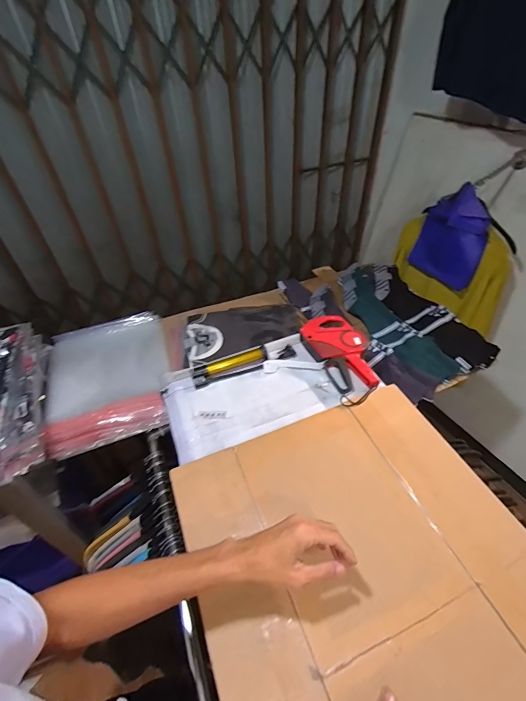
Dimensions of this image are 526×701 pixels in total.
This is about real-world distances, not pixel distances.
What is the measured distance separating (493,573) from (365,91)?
1.928 metres

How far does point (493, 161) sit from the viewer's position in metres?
1.343

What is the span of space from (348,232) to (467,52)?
109.3cm

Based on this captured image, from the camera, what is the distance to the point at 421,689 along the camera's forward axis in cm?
43.3

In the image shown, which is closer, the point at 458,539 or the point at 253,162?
the point at 458,539

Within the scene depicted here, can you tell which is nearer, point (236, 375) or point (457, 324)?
point (236, 375)

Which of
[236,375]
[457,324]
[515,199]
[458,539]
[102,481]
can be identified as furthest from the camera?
[515,199]

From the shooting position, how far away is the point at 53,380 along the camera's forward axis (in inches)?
34.51

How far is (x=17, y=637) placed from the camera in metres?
0.315

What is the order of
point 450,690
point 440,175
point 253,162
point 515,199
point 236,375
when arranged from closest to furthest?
point 450,690 → point 236,375 → point 515,199 → point 440,175 → point 253,162

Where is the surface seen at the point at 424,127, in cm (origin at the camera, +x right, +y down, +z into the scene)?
(72.8, -100.3, 156.0)

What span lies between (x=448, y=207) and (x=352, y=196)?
0.905 metres

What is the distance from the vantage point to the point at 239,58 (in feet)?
4.690

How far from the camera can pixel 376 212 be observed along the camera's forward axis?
1938mm

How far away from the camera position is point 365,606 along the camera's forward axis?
49.4 centimetres

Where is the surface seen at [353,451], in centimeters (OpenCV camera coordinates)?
(17.0, 19.1, 65.5)

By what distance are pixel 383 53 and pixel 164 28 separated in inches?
37.23

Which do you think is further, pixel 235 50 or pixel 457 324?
pixel 235 50

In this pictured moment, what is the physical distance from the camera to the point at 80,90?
1371 millimetres

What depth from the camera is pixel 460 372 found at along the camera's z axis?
932mm

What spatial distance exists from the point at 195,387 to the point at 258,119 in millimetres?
1404

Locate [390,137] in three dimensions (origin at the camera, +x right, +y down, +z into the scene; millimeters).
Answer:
(641, -1067, 1740)

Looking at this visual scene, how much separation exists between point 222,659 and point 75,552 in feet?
1.642
